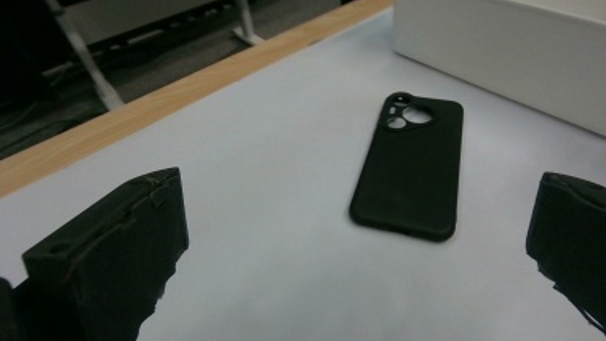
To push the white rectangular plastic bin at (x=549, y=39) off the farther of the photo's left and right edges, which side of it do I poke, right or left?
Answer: right
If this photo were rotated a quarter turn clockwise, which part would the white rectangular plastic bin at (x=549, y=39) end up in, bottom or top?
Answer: bottom
